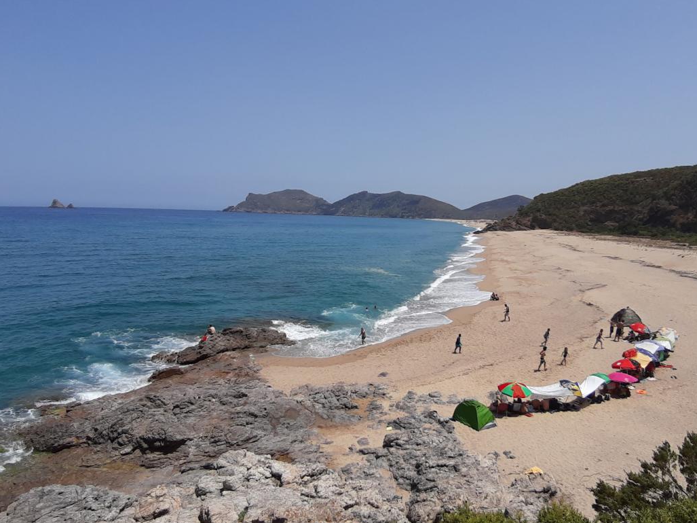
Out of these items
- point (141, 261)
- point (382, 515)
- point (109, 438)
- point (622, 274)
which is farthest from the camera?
point (141, 261)

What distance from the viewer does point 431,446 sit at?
40.0 ft

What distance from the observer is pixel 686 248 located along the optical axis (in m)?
52.9

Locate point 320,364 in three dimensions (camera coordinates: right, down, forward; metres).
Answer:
(-1.48, 5.70, 22.79)

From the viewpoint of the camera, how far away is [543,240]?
75.1m

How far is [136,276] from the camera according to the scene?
1776 inches

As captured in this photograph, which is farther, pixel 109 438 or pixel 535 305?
pixel 535 305

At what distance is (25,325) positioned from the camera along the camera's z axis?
1100 inches

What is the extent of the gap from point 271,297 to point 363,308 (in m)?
8.58

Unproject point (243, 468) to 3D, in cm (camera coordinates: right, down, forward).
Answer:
(-265, 528, 1065)

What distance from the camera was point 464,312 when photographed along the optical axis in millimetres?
31584

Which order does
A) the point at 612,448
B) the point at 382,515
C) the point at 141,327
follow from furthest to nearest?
the point at 141,327 > the point at 612,448 > the point at 382,515

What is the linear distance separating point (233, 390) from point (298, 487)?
349 inches

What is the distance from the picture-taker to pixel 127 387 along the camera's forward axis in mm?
20344

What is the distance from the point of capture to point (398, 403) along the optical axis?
1674 cm

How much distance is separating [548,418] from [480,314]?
15863 millimetres

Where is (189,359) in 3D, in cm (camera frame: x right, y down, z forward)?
(-871, 544, 2325)

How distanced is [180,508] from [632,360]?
1829 cm

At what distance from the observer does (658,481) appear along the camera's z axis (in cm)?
881

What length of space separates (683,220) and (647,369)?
70807mm

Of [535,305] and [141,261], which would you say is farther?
[141,261]

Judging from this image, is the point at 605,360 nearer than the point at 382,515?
No

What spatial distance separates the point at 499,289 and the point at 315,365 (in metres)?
22.9
